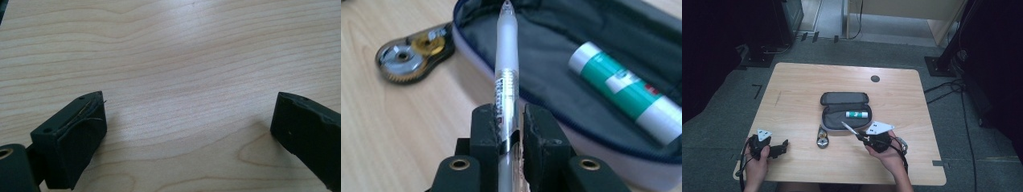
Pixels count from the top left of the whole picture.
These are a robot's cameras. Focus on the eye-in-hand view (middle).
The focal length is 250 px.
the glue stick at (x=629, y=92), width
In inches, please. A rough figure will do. 1 inch
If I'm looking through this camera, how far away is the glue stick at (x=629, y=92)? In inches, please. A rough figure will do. 7 inches
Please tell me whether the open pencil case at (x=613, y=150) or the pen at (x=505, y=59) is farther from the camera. The open pencil case
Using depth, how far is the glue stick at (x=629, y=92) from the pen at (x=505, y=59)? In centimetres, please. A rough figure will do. 11 centimetres
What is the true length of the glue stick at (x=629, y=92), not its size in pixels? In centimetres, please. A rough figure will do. 9 centimetres
